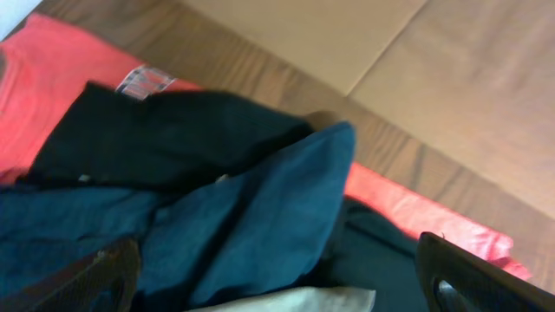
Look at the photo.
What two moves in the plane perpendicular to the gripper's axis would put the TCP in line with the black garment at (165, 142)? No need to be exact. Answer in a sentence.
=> Go 0.13 m left and 0.05 m down.
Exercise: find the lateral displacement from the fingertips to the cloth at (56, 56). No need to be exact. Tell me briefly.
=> From here, 0.27 m left.
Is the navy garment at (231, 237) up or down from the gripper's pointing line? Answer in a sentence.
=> Move down.
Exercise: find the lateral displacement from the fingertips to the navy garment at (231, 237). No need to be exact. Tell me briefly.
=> From here, 0.04 m left.
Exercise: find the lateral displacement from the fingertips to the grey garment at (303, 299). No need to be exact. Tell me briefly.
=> From here, 0.03 m right.
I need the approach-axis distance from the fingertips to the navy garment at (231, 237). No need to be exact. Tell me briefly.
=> 0.13 m more.
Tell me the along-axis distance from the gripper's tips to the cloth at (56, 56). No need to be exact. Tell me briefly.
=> 0.29 m from the fingertips.
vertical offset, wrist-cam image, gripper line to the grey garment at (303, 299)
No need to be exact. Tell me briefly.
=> Should be 0.16 m down.
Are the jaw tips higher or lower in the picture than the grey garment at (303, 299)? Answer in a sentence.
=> The jaw tips are higher in the picture.
